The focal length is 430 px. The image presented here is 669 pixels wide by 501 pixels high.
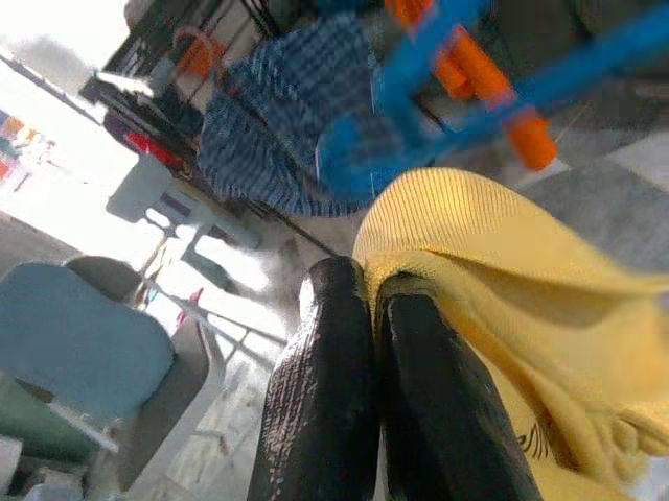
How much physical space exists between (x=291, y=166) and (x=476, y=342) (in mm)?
671

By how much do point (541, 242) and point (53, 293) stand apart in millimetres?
1048

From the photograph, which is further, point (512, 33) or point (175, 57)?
point (512, 33)

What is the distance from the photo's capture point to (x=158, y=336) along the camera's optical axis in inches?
37.88

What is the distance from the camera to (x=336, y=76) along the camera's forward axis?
66.8cm

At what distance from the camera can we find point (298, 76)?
0.664m

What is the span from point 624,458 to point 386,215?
109mm

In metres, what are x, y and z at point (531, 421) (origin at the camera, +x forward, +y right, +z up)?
(0.113, 0.053, -0.047)

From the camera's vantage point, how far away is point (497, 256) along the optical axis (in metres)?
0.106

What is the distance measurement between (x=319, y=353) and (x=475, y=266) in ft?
0.190

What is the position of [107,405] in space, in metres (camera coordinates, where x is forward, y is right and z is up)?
(0.923, -0.509, -0.350)

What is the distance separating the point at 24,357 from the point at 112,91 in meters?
0.700

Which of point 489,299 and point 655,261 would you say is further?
point 655,261

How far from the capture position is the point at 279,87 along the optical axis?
2.186 ft

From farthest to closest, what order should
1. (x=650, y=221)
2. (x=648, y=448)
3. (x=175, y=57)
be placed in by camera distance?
(x=650, y=221)
(x=175, y=57)
(x=648, y=448)

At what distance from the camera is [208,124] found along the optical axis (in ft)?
2.373

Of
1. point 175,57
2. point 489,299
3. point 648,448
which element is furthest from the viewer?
point 175,57

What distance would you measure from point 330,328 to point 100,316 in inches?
39.98

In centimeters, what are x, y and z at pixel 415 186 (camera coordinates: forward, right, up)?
(11.2, 2.1, 1.7)

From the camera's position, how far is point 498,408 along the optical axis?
6.1 cm

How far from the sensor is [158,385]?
951mm

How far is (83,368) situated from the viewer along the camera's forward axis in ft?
2.993
